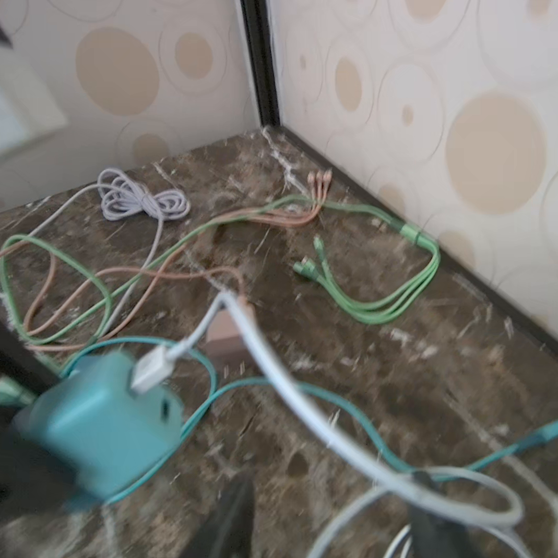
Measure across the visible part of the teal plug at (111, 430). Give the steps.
True span ~ 4.3 cm
Endpoints: (67, 378), (146, 471)
Span in the image = sqrt((146 - 67)**2 + (471 - 378)**2) = 122 px
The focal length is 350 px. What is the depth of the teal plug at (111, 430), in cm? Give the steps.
Depth = focal length * true span / span in the image = 350 * 4.3 / 122 = 12.3 cm
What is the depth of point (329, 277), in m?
0.363
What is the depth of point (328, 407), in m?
0.278
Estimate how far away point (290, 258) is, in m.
0.389
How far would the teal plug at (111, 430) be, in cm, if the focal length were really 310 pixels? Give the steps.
Depth = focal length * true span / span in the image = 310 * 4.3 / 122 = 10.9 cm
